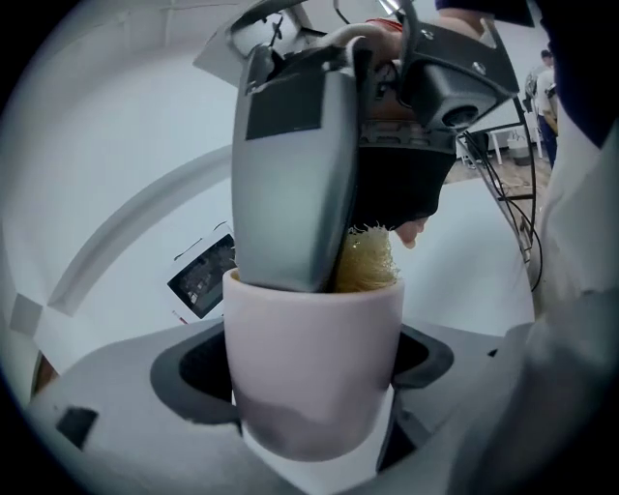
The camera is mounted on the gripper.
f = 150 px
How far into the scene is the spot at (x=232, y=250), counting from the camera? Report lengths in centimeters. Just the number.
46.2
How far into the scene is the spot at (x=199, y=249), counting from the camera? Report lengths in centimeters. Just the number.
40.3
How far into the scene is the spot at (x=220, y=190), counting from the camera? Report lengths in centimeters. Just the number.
83.8
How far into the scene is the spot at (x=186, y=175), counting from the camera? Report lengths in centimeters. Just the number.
69.3
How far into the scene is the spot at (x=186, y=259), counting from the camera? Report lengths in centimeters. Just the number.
37.7
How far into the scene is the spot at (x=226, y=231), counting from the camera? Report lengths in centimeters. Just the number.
45.1
